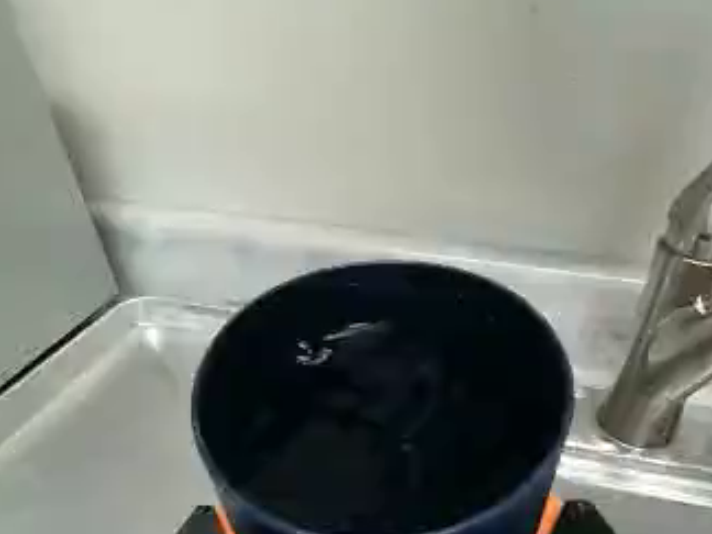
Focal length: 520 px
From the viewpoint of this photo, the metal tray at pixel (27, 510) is 324 mm away.
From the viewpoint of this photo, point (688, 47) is 360 mm away.
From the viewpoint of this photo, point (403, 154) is 454 mm away.
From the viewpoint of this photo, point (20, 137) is 435 mm away.
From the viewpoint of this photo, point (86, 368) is 472 mm away.
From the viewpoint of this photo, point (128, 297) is 551 mm away.
